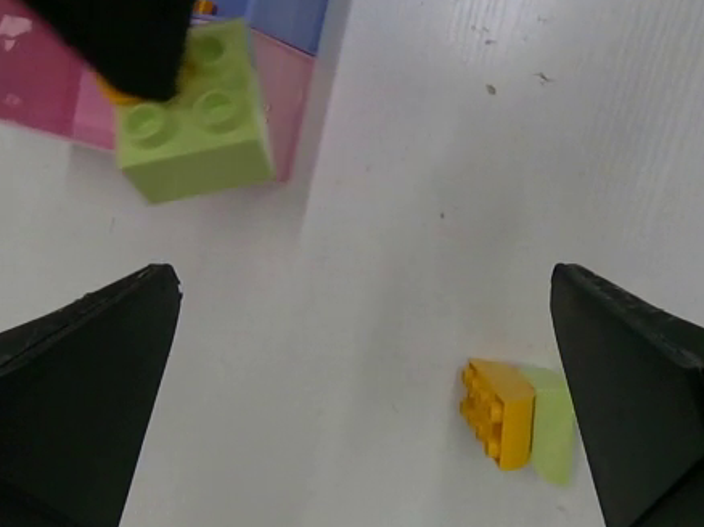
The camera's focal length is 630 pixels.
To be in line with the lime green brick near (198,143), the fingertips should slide 3.5 centimeters to the left.
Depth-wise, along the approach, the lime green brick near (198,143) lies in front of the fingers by 1.7 centimeters.
